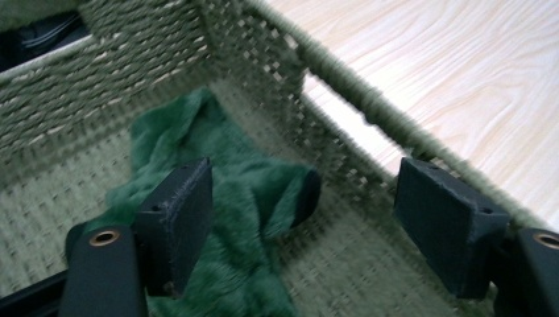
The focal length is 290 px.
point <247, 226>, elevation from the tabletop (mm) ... 60
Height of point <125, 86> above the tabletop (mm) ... 17
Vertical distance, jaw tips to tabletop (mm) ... 119
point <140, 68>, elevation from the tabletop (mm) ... 28
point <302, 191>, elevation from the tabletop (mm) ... 56
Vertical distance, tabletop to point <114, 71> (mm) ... 35
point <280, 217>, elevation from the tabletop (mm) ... 50
